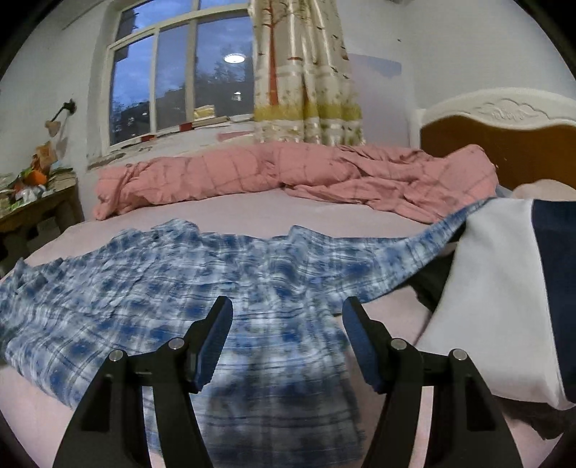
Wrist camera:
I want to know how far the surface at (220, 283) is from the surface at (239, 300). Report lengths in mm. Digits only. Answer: 47
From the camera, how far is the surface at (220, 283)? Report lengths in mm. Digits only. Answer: 302
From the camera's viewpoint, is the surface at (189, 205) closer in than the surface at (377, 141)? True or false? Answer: True.
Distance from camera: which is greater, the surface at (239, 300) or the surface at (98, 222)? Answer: surface at (98, 222)
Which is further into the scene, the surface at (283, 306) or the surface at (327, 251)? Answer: surface at (327, 251)
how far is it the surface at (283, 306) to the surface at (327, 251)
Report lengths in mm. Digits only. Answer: 161
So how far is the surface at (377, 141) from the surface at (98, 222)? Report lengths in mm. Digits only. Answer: 1587
